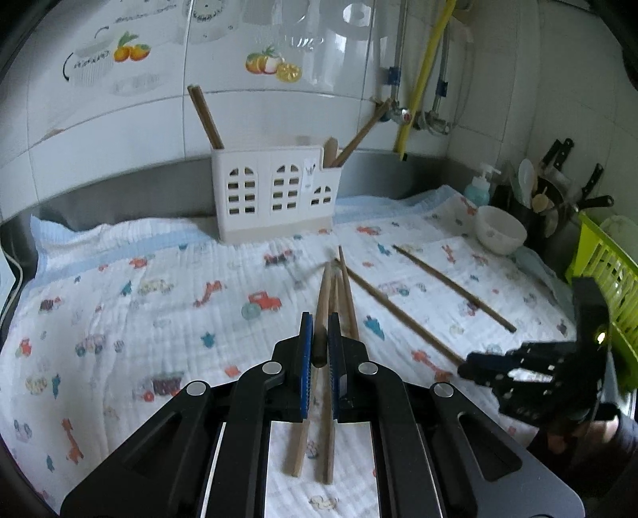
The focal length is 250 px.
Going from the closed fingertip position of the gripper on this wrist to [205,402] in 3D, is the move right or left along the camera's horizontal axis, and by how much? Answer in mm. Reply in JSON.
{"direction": "left", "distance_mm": 35}

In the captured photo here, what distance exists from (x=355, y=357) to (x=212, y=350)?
0.572 ft

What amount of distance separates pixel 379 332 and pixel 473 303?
0.527 ft

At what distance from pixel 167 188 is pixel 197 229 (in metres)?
0.089

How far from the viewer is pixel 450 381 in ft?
0.654

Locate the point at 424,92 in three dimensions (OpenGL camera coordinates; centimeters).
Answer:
(23.5, 37.8, -43.2)

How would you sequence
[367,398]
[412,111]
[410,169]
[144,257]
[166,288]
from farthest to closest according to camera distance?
[410,169] > [412,111] > [144,257] > [166,288] > [367,398]

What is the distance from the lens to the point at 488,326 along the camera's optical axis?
0.856 feet

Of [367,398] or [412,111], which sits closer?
[367,398]

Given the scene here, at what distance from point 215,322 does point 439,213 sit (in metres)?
0.500

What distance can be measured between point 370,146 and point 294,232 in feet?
0.894

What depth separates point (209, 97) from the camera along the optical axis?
11.67 inches

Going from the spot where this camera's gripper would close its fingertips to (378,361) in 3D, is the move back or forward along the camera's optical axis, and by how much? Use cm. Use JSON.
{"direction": "forward", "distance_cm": 8.7}

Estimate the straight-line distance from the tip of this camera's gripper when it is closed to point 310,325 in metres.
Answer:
0.021

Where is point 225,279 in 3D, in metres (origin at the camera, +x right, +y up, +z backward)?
(-0.118, -0.026, -0.286)

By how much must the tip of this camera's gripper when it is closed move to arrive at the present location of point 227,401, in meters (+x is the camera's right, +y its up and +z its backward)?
(-0.031, -0.013, 0.063)

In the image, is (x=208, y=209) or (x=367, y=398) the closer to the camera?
(x=367, y=398)

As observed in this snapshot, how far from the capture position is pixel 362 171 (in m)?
0.487

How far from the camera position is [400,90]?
42.8 cm

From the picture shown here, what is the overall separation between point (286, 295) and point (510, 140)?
2.123 feet

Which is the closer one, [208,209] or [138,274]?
[138,274]

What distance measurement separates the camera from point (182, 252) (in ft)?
1.043

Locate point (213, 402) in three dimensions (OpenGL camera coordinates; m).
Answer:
(-0.035, -0.047, -0.064)

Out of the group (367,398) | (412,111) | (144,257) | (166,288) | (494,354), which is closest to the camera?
(367,398)

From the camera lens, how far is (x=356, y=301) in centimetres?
27.9

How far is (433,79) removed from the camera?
1.348 ft

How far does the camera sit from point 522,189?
422 millimetres
